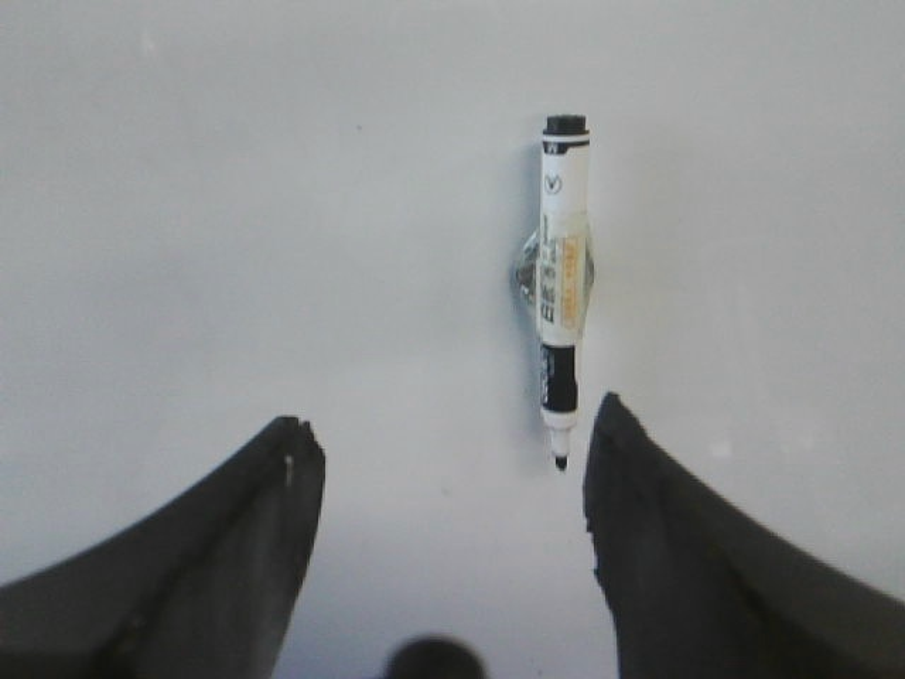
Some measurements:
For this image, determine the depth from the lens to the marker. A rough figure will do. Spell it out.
Twenty-four centimetres.

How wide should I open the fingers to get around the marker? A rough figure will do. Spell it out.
Two centimetres.

